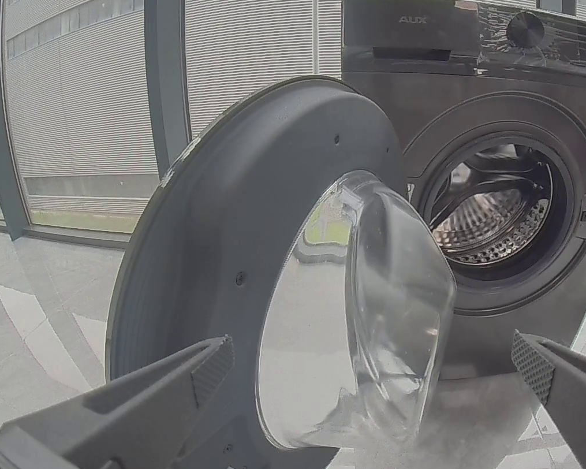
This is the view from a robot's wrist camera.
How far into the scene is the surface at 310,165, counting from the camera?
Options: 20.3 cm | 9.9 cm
20.3 cm
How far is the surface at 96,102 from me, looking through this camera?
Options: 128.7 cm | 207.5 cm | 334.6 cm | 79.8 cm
128.7 cm
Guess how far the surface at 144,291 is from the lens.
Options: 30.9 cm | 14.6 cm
14.6 cm
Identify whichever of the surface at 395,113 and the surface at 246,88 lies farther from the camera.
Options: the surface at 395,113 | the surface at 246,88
the surface at 246,88
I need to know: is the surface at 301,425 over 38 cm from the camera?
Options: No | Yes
No
